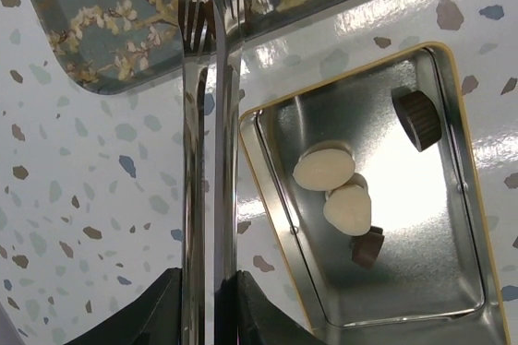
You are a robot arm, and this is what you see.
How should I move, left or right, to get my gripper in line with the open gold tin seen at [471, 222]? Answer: Right for the open gold tin seen at [471, 222].
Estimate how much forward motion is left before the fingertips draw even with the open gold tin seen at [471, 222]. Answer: Roughly 0.072 m.
